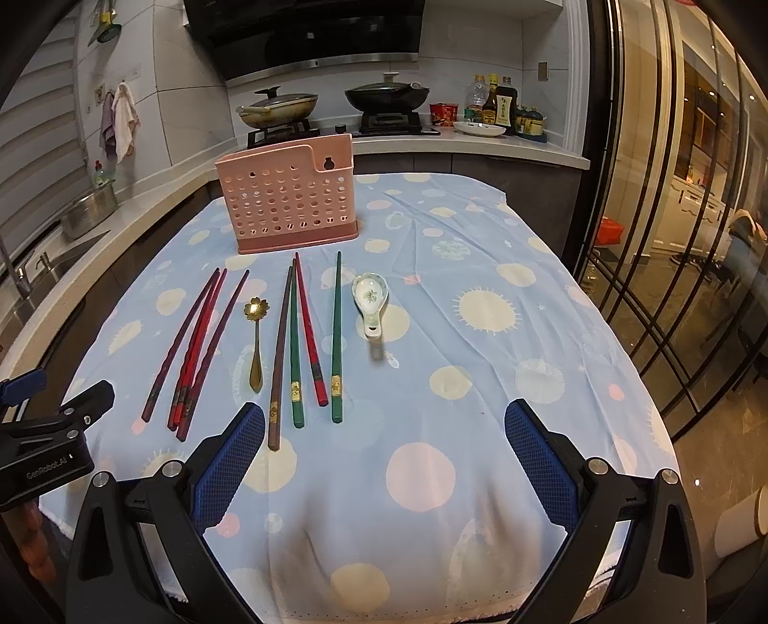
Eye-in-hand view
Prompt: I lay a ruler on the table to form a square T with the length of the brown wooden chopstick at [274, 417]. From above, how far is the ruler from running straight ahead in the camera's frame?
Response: 82 deg.

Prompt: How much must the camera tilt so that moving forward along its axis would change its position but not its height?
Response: 42 deg.

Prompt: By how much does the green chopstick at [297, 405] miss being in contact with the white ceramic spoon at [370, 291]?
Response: 6 cm.

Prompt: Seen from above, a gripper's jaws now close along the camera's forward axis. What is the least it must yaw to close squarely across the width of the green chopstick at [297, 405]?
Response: 76 deg.

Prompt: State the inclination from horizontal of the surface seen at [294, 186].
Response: 89 deg.

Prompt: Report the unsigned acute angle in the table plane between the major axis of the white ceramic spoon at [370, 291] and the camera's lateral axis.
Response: 86 deg.

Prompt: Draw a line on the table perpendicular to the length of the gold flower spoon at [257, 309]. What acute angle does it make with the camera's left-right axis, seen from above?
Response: 12 deg.

